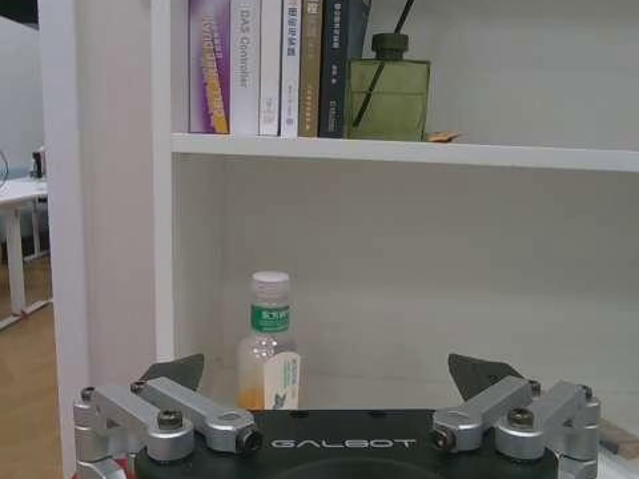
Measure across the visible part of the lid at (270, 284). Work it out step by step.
Actual size: about 3.8 cm
Edges: (252, 284), (289, 284)
Apparent size = 289 - 252 = 37 px
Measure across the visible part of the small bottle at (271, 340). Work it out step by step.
Actual size: about 5.5 cm
Edges: (241, 340), (293, 340)
Apparent size = 293 - 241 = 52 px
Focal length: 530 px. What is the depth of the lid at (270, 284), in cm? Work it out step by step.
Distance = focal length * actual size / apparent size = 530 * 3.8 / 37 = 54.4 cm
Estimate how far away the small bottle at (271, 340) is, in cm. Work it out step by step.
Distance = focal length * actual size / apparent size = 530 * 5.5 / 52 = 56.1 cm
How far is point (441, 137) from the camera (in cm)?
51.8
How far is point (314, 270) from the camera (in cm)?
75.7
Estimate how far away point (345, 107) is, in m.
0.549
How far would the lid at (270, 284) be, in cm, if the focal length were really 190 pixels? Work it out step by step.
Distance = focal length * actual size / apparent size = 190 * 3.8 / 37 = 19.5 cm
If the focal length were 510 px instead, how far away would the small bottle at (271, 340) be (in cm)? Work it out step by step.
Distance = focal length * actual size / apparent size = 510 * 5.5 / 52 = 53.9 cm
